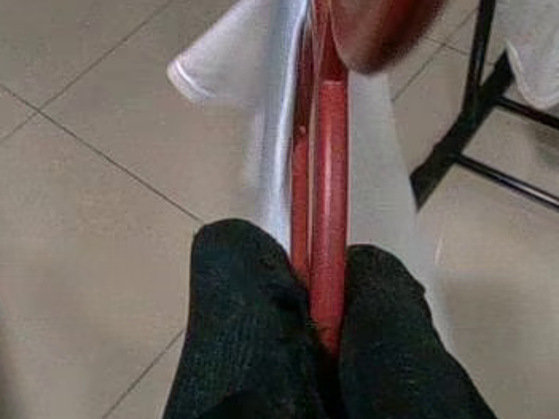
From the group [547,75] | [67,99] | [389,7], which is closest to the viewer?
[389,7]

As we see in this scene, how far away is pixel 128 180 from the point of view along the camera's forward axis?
1.081 m

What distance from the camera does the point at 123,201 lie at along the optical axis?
105.9 cm

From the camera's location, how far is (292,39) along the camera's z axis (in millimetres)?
122

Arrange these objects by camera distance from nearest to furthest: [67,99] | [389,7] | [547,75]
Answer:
[389,7]
[547,75]
[67,99]

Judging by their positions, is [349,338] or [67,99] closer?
[349,338]

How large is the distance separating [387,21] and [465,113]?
98.3cm

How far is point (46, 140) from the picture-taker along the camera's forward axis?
116.8 centimetres

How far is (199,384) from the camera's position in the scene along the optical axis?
2.45 inches

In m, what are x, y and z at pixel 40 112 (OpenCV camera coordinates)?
(-0.459, -0.186, 1.213)

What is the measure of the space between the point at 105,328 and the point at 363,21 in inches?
36.83

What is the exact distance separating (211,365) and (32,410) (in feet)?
3.082

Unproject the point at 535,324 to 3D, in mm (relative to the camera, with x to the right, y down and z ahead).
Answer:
(333, 150, 849)

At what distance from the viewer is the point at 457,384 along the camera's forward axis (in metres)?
0.066

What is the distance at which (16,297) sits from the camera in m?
0.998

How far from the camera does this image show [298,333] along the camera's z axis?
6.7 cm

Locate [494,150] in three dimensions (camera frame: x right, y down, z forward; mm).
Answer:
(332, -91, 1005)

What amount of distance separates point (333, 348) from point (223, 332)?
14mm

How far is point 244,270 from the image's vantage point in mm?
75

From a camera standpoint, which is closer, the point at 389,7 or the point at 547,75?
the point at 389,7

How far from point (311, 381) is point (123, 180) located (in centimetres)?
105.6
